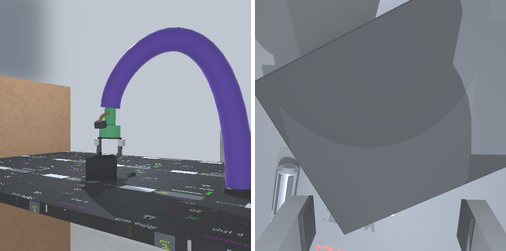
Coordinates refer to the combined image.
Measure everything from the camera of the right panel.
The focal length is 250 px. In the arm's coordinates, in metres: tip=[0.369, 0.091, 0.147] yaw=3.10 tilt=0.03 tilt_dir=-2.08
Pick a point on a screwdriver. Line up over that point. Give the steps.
Screwdriver: pixel (284, 185)
Where the gripper would land: (387, 156)
Offset right in the image ≈ -0.077 m
Offset up in the image ≈ -0.019 m
Image right, in the arm's axes = (cos(yaw), sin(yaw)) = (cos(3.10), sin(3.10)) = (-0.999, 0.042)
Image up, in the arm's axes = (-sin(yaw), cos(yaw)) = (-0.042, -0.999)
Move = offset right * image right + offset up * image up = -0.077 * (-0.999, 0.042) + (-0.019) * (-0.042, -0.999) = (0.078, 0.016) m
New position = tip + move = (0.369, 0.091) + (0.078, 0.016) = (0.447, 0.107) m
Distance to move = sqrt(0.078^2 + 0.016^2) = 0.080 m
Already lined up (within 0.02 m)? 0.080 >= 0.02, so no
